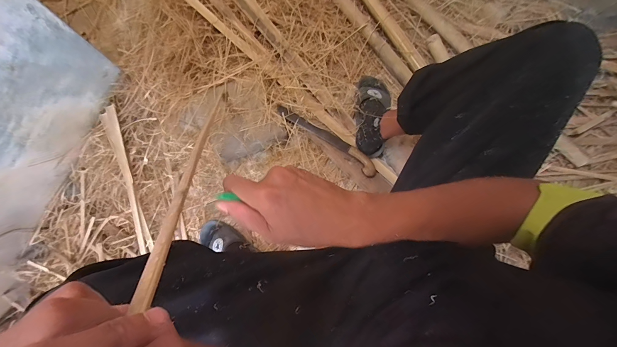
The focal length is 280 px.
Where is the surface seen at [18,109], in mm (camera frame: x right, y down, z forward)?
(-646, -143, 624)

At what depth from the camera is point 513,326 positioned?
9.10 inches

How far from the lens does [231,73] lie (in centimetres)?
81.8

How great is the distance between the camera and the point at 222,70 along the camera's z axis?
0.826 meters

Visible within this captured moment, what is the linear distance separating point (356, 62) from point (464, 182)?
2.232 feet

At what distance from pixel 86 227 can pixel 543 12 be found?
1.511m

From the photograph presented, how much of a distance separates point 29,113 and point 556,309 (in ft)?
3.172

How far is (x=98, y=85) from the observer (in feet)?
2.598

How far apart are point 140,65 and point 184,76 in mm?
155

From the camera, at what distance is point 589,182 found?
2.563 ft

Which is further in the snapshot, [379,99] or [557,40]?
[379,99]

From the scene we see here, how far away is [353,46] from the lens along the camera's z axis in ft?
2.866

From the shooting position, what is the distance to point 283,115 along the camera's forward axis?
0.777 metres

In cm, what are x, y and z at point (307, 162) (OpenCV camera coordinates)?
(-0.2, -3.0, 79.8)

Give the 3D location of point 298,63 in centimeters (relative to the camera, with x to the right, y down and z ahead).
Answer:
(-3.1, -33.2, 84.6)

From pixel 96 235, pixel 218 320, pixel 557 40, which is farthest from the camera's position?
pixel 96 235

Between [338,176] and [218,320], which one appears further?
[338,176]

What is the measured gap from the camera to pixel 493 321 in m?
0.253

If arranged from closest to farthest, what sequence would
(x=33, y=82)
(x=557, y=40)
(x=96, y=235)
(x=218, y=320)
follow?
1. (x=218, y=320)
2. (x=557, y=40)
3. (x=33, y=82)
4. (x=96, y=235)

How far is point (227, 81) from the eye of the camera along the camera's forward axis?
829mm

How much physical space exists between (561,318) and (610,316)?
0.097 ft

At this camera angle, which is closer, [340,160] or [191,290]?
[191,290]

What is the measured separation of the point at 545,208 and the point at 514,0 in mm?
949
